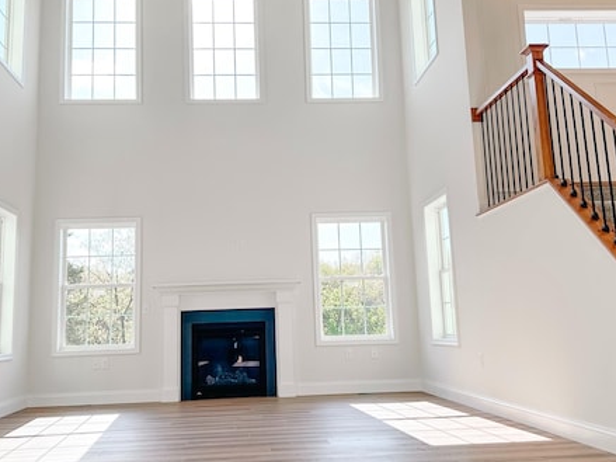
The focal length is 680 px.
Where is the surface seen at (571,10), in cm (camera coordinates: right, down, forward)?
(268, -224, 694)

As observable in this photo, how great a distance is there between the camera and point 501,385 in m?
5.87

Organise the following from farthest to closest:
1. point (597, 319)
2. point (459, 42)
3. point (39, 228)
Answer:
point (39, 228)
point (459, 42)
point (597, 319)

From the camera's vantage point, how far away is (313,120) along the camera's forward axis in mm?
8572

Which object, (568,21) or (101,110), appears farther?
(101,110)

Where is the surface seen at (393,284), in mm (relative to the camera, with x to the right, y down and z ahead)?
(1044, 648, 8451)

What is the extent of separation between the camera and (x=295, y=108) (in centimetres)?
858

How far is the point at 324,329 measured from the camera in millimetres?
8369

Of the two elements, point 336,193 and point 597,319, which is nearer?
point 597,319

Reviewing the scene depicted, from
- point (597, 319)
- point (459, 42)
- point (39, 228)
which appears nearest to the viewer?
point (597, 319)

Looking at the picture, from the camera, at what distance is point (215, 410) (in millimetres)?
6925

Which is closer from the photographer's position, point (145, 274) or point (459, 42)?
point (459, 42)

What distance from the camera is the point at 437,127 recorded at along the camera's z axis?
7.42 m

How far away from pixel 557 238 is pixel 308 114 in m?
4.45

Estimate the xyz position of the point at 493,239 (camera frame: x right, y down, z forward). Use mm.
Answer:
(1577, 68, 5901)

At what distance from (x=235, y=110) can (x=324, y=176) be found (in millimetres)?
1402

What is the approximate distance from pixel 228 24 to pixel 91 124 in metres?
2.19

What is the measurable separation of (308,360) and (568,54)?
14.6 feet

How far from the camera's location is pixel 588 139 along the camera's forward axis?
21.1 ft

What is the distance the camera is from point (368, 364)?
8277 millimetres

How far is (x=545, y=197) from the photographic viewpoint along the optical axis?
492 centimetres

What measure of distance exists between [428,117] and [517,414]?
11.5ft

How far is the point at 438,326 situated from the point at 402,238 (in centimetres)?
124
